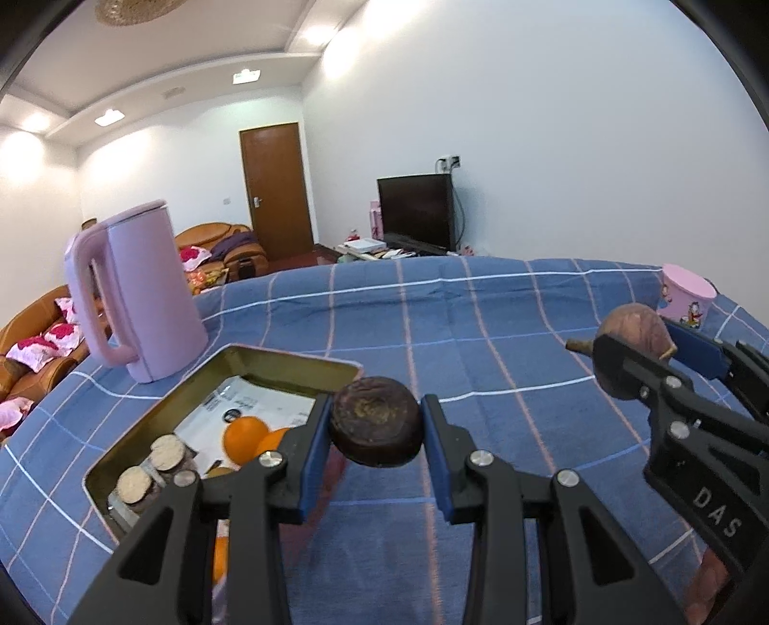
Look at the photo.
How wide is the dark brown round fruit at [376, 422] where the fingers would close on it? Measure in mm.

~34 mm

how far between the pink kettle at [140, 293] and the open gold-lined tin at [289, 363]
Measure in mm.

~215 mm

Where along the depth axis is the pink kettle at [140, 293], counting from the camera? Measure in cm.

~26.1 cm

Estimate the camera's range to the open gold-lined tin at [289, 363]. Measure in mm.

~242 mm

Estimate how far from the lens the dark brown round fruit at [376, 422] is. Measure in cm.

~10.0 cm

